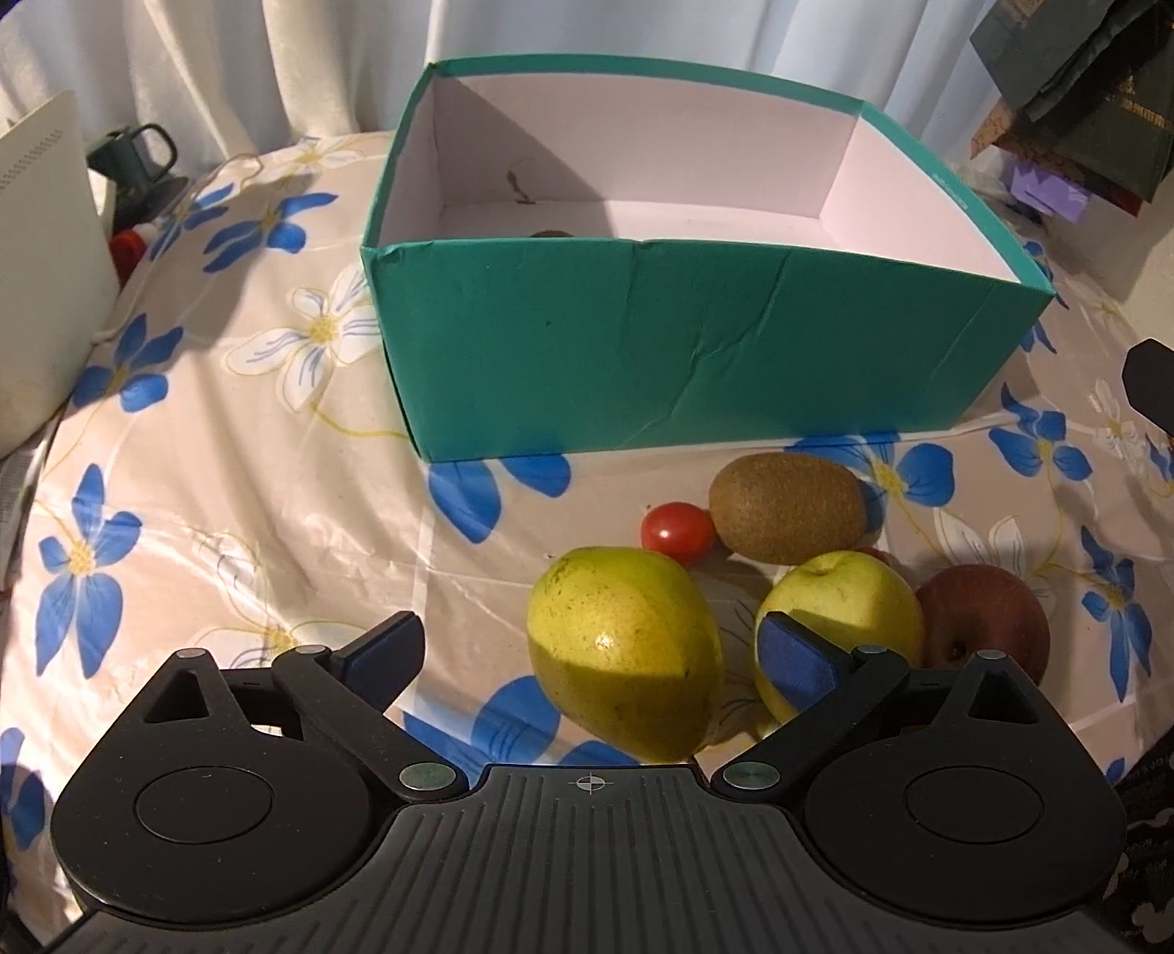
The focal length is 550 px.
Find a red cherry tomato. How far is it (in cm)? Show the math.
Location: (679, 531)
Edges: (645, 516), (712, 544)
Span in pixels = √((712 - 645)² + (544 - 516)²) = 73 px
True span ≈ 2.7 cm
Depth = focal length × true span / span in pixels = 550 × 2.7 / 73 = 20.3 cm
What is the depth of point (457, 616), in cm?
19.4
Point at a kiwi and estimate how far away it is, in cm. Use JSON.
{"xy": [789, 508], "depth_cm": 19.2}
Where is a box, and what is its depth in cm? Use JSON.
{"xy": [772, 266], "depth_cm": 15.3}
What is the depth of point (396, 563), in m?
0.202
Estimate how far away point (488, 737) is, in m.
0.173
